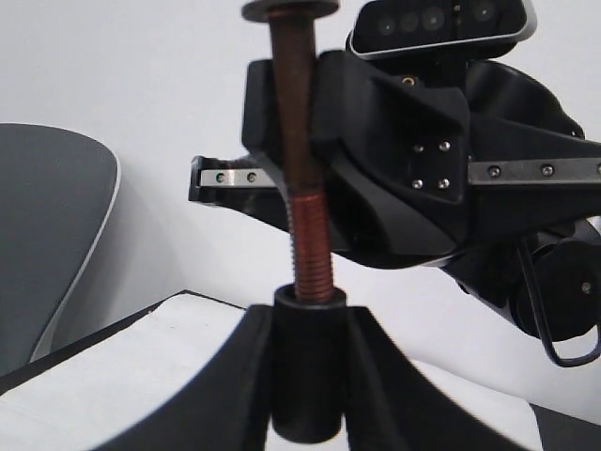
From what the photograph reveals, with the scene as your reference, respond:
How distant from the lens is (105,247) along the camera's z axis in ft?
2.953

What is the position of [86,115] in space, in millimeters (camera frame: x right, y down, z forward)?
(-391, -165, 853)

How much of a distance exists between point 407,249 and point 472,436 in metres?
0.083

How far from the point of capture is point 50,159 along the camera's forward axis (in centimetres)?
83.4

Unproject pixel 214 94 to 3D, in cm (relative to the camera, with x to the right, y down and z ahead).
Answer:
(-14.2, -18.2, 76.0)

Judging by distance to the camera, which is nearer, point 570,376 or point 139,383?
point 139,383

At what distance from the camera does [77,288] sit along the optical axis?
0.954 m

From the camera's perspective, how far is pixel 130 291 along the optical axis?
35.40 inches

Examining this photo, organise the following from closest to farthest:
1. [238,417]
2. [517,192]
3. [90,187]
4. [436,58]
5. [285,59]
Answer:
[238,417] < [285,59] < [517,192] < [436,58] < [90,187]

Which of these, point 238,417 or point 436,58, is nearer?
point 238,417

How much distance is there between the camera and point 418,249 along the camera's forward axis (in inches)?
5.70

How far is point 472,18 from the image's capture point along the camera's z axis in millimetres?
194

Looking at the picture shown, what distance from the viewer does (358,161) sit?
105mm

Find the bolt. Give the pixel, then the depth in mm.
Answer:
[296,140], 100 mm

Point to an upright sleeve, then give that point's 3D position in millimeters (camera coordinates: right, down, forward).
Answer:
[308, 384], at (2, 39, 102)

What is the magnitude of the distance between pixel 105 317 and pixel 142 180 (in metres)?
0.296

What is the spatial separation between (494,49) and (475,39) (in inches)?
0.45

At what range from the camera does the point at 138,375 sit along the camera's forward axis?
581 millimetres

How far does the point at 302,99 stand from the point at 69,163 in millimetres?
830
